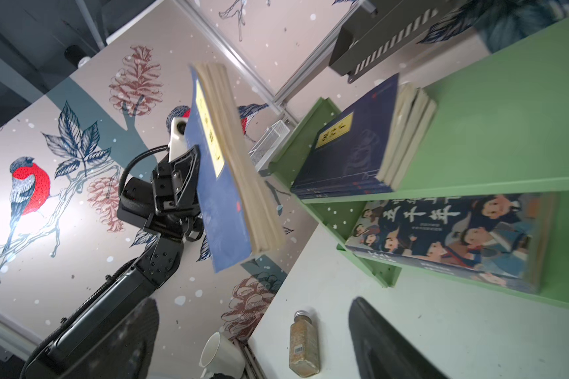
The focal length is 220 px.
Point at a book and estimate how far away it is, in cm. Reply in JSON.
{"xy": [242, 226], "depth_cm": 18.0}
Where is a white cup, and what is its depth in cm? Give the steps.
Location: (220, 358)
Endpoints: (201, 354), (243, 356)
Size in pixels = √((243 − 201)² + (356 − 354)²) = 42 px
Actual size ≈ 12.0 cm
Depth = focal length × actual size / size in pixels = 220 × 12.0 / 42 = 62.9 cm
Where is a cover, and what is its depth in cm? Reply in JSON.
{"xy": [218, 194], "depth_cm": 22.3}
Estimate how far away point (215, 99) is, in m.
0.22
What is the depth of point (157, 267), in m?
0.36
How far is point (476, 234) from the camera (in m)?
0.26
